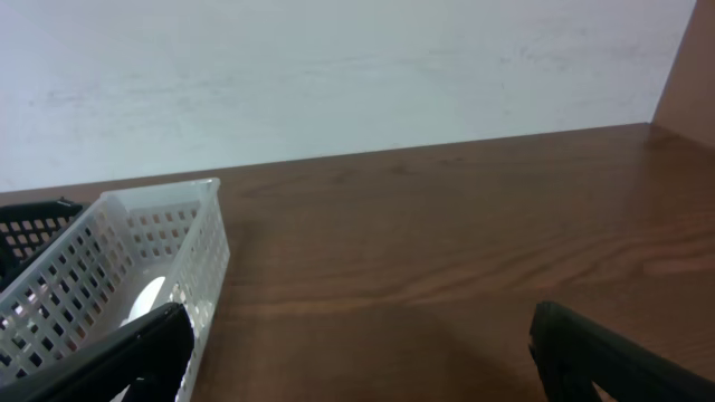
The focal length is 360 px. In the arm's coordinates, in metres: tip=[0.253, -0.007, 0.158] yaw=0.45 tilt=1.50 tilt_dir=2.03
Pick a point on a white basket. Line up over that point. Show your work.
White basket: at (123, 262)
Going straight down, the gripper lands: below the picture
Offset right in the picture ~ -0.258 m
Offset up in the picture ~ 0.228 m
Picture right, in the arm's axes = (cos(yaw), sin(yaw)) = (cos(0.45), sin(0.45)) = (0.900, 0.435)
Picture up, in the arm's axes = (-sin(yaw), cos(yaw)) = (-0.435, 0.900)
Move = offset right * picture right + offset up * picture up = -0.258 * (0.900, 0.435) + 0.228 * (-0.435, 0.900) = (-0.331, 0.093) m
New position = tip + move = (0.253, -0.007) + (-0.331, 0.093) = (-0.078, 0.086) m
Length of the move = sqrt((-0.331)**2 + 0.093**2) = 0.344 m
Lined up to begin with (within 0.02 m)? 0.344 >= 0.02, so no
